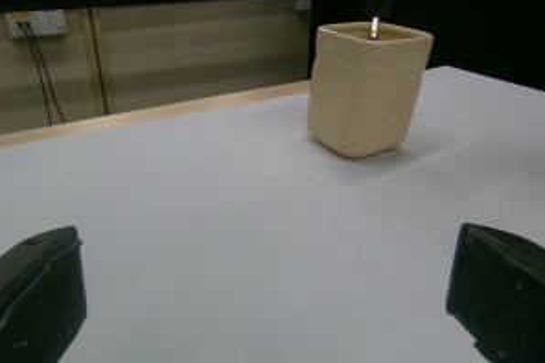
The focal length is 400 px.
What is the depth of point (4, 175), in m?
0.35
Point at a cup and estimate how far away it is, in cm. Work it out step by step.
Position in the image: (365, 80)
Edge pixels: (359, 156), (374, 41)
Apparent size = √((374 - 359)² + (156 - 41)²) = 116 px
Physical size ≈ 10.2 cm
Distance = focal length · physical size / apparent size = 400 · 10.2 / 116 = 35.2 cm
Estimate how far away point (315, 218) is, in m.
0.31
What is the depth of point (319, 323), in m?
0.22
